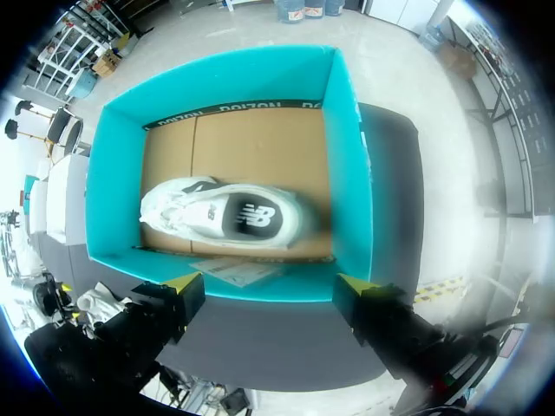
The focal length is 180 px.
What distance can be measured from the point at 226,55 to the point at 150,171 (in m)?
0.29

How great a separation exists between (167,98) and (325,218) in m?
0.35

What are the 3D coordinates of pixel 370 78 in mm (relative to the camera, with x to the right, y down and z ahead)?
(223, -298, 288)

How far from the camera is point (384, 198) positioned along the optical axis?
28.9 cm

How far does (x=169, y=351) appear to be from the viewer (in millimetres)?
334

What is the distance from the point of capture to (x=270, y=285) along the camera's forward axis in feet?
0.61

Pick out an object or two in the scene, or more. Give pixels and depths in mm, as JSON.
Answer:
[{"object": "paper sheet", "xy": [234, 271], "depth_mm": 227}, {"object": "shoebox", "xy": [346, 165], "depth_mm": 206}]

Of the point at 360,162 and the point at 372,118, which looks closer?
the point at 360,162

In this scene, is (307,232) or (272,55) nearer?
(272,55)

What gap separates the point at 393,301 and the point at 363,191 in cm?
12.2

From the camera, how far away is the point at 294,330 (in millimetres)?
301

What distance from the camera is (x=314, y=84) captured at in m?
0.23

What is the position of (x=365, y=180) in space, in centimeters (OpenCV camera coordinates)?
(8.7, -2.8, 15.2)

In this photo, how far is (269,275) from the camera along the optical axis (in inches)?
8.61

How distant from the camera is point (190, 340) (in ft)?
1.07

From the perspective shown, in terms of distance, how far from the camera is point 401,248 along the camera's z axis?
28.4 cm

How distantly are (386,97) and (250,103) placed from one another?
29.5cm

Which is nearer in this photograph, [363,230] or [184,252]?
[363,230]
